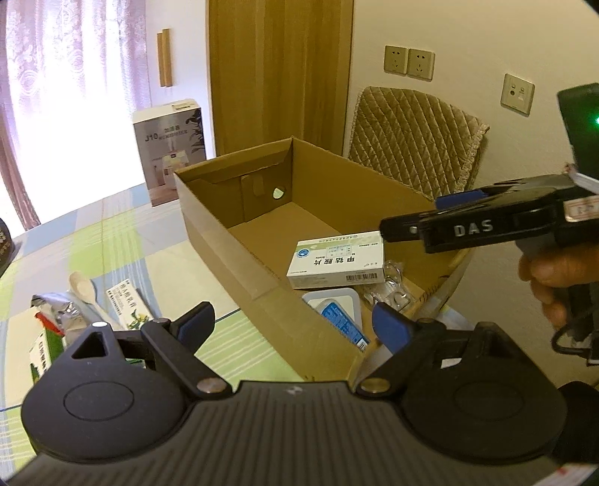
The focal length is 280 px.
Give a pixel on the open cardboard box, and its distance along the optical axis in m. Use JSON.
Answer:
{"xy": [225, 239], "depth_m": 0.258}

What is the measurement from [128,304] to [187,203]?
151 mm

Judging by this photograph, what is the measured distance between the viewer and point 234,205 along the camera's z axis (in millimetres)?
444

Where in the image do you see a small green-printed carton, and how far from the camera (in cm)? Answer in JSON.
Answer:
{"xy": [125, 303], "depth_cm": 29.9}

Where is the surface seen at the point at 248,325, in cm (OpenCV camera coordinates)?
(-5.5, 10.4, 31.9)

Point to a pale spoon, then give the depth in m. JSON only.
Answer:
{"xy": [84, 286], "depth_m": 0.331}

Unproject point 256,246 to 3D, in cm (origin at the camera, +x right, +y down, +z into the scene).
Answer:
(-5.9, 1.2, 43.0)

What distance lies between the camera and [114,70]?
3.056ft

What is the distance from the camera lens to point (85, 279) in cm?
33.9

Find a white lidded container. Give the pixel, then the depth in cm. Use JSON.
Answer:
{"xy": [335, 310], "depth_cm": 24.7}

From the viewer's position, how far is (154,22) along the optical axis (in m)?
0.780

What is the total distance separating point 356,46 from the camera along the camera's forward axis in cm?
76.0

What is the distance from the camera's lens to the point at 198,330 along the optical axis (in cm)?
11.8

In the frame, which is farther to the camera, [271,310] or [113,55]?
[113,55]

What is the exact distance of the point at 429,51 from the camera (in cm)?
58.7

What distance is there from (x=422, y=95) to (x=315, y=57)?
337 mm

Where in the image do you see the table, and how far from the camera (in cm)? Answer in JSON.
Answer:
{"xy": [124, 239], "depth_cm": 43.3}

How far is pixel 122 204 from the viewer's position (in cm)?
52.6

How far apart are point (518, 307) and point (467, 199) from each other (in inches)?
28.51

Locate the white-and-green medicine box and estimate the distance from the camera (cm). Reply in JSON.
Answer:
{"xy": [337, 260], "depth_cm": 34.2}

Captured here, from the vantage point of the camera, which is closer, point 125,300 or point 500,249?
point 125,300

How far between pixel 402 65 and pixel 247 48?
45.4 cm

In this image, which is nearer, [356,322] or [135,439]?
[135,439]
